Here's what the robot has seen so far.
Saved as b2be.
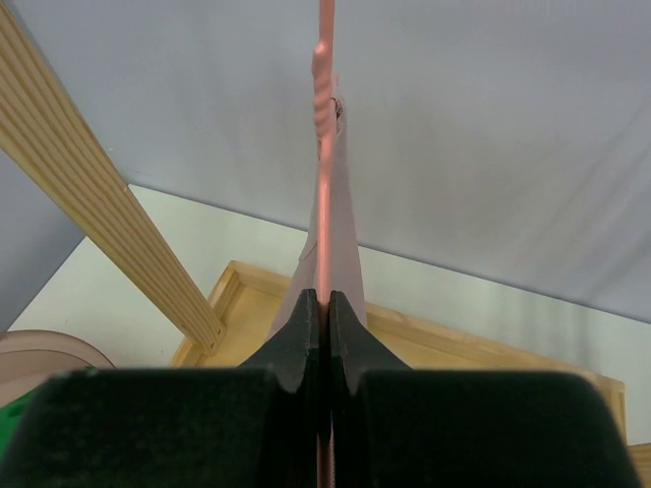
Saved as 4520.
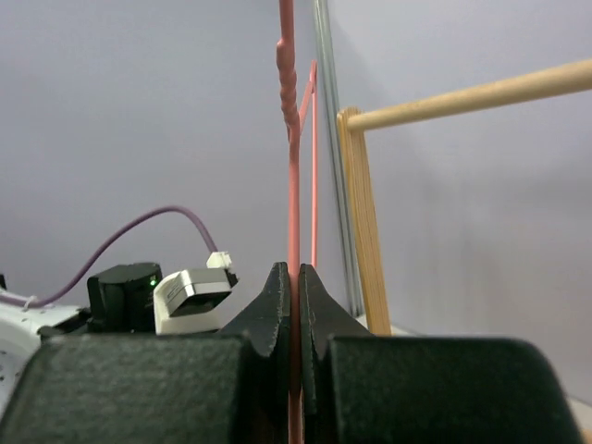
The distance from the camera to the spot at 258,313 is 9.3 cm.
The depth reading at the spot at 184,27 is 79.9 cm.
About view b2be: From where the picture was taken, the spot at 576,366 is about 57.4 cm away.
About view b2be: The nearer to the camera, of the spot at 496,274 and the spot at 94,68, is the spot at 94,68.
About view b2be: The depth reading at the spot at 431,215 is 57.6 cm.
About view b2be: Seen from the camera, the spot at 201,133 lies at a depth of 59.2 cm.
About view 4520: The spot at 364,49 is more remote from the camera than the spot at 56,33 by 22.2 cm.
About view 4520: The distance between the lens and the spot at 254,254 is 94.7 cm.
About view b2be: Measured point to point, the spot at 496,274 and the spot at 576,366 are 17.1 cm apart.
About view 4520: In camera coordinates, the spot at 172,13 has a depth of 78.4 cm.
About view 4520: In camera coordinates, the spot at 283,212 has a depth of 98.2 cm.
